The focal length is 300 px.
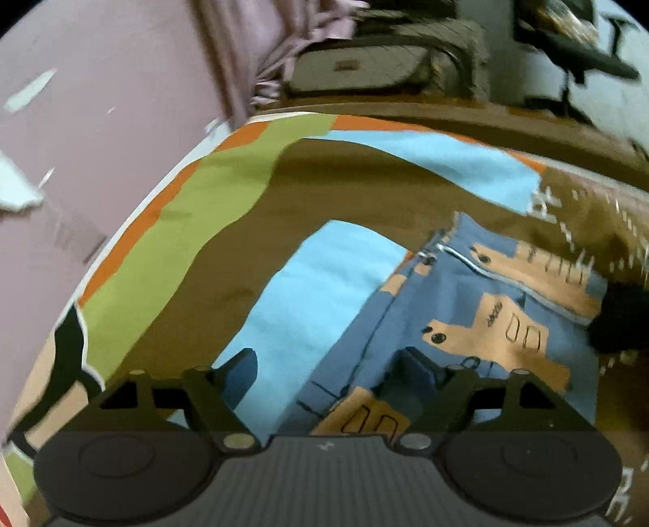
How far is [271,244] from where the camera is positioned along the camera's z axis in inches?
8.18

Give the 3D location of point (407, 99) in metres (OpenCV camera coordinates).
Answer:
(0.102, -0.235, 0.329)

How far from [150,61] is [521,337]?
1.588 feet

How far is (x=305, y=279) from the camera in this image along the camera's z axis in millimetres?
187

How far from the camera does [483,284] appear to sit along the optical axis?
16.2 centimetres

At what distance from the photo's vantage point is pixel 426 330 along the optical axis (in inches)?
6.04

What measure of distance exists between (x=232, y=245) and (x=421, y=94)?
321 mm

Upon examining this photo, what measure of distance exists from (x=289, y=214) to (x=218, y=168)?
0.096 metres

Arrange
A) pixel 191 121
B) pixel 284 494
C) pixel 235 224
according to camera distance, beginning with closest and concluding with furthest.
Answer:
pixel 284 494 → pixel 235 224 → pixel 191 121

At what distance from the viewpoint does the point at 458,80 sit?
0.323 metres

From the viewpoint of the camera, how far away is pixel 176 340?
0.584ft

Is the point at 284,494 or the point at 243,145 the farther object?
the point at 243,145

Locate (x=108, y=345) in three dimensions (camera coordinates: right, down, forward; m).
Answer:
(-0.168, 0.049, 0.183)

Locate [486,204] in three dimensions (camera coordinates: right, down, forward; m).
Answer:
(0.121, -0.058, 0.202)

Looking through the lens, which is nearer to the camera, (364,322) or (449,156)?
(364,322)

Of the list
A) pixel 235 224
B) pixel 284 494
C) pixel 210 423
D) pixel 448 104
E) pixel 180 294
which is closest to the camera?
pixel 284 494

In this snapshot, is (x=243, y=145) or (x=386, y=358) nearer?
(x=386, y=358)

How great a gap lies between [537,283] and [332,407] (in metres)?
0.140

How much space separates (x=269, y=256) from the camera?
202 mm

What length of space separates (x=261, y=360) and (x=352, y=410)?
0.060 m

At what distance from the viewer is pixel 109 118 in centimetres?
24.6

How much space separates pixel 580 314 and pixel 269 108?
465 mm

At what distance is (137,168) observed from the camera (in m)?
0.310
